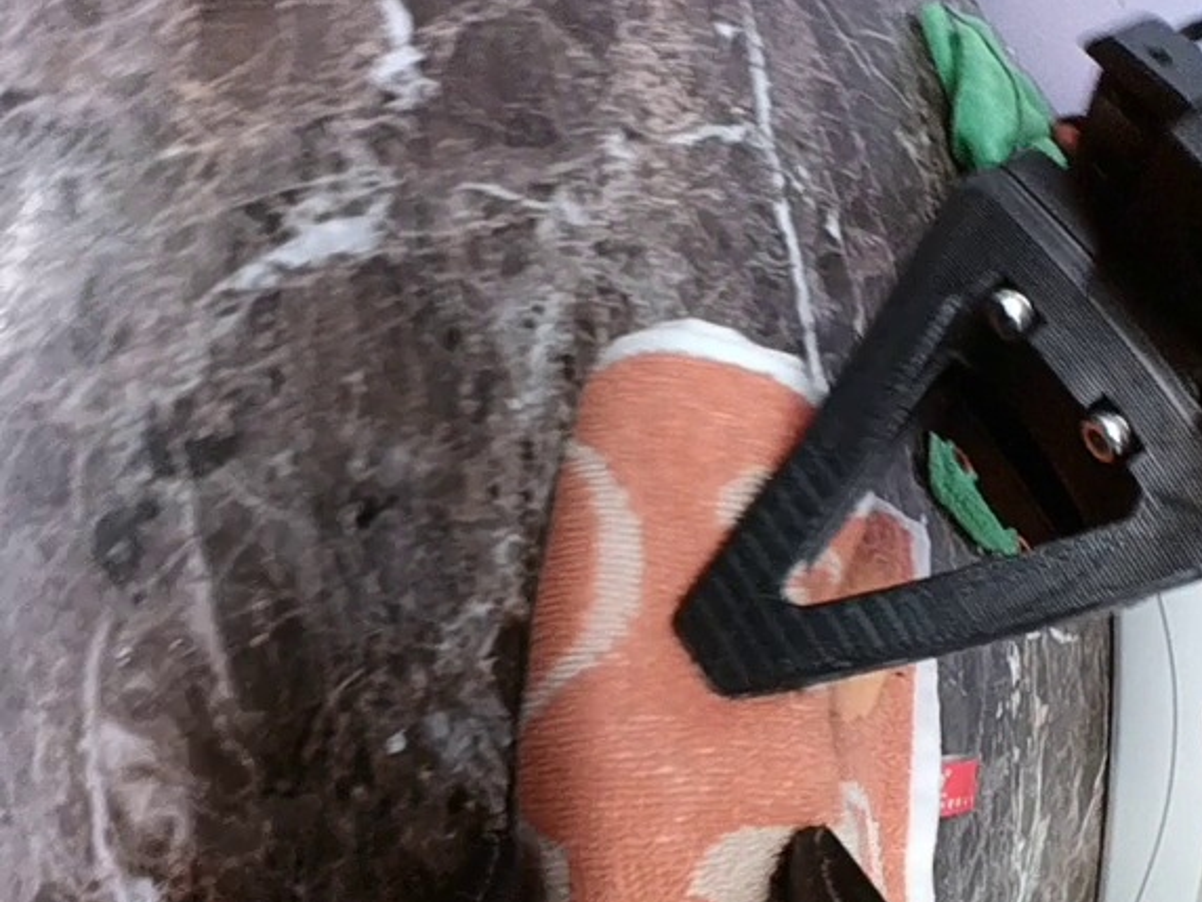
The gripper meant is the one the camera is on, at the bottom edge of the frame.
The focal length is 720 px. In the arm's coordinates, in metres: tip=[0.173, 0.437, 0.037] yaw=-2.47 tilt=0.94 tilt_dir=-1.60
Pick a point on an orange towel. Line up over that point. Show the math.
Orange towel: at (665, 789)
Where the gripper would land: (654, 863)
Gap right in the image ≈ -0.007 m
Gap up in the image ≈ 0.013 m
Image right, in the arm's axes = (cos(yaw), sin(yaw)) = (cos(-2.47), sin(-2.47)) = (-0.783, -0.622)
Image up, in the arm's axes = (-sin(yaw), cos(yaw)) = (0.622, -0.783)
Move = gap right · image right + gap up · image up = -0.007 · (-0.783, -0.622) + 0.013 · (0.622, -0.783) = (0.014, -0.006) m
New position = tip + move = (0.173, 0.437) + (0.014, -0.006) = (0.187, 0.431) m
Distance to move = √(0.014² + (-0.006)²) = 0.015 m
Lined up before moving (within 0.02 m)? 0.015 < 0.02, so yes
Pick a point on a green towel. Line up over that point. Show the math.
Green towel: at (1001, 116)
Where the gripper would land: (654, 863)
Gap right in the image ≈ 0.209 m
Gap up in the image ≈ 0.263 m
Image right, in the arm's axes = (cos(yaw), sin(yaw)) = (cos(-2.47), sin(-2.47)) = (-0.783, -0.622)
Image up, in the arm's axes = (-sin(yaw), cos(yaw)) = (0.622, -0.783)
Move = gap right · image right + gap up · image up = 0.209 · (-0.783, -0.622) + 0.263 · (0.622, -0.783) = (0.000, -0.336) m
New position = tip + move = (0.173, 0.437) + (0.000, -0.336) = (0.173, 0.101) m
Distance to move = √(0.000² + (-0.336)²) = 0.336 m
Lined up before moving (within 0.02 m)? 0.336 ≥ 0.02, so no
